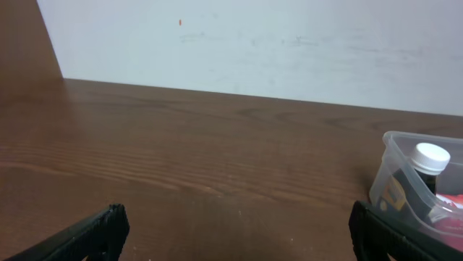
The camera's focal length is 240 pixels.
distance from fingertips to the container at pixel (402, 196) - 0.248 metres
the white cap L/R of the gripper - Right
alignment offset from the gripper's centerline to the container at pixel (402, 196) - 0.186 metres right; 0.105 metres down
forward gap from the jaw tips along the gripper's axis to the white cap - 0.127 metres
